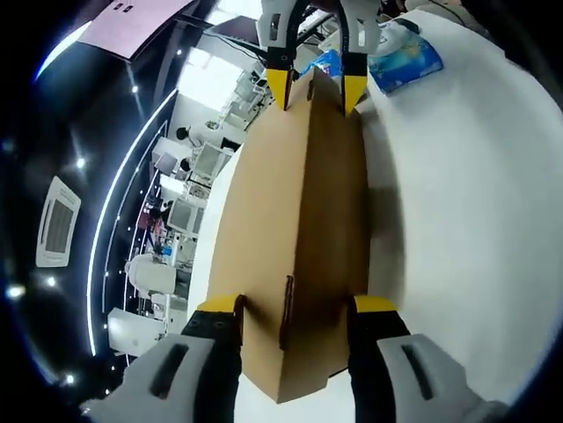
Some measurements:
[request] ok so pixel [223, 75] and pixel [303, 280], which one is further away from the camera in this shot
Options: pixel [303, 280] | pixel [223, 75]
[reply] pixel [223, 75]
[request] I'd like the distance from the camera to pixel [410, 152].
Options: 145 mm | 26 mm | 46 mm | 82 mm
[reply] 145 mm
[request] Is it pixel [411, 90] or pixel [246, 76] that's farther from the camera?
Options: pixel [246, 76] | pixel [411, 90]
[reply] pixel [246, 76]
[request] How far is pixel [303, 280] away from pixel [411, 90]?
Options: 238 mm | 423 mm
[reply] 238 mm
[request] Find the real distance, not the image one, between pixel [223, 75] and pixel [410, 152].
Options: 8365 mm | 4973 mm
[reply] 4973 mm
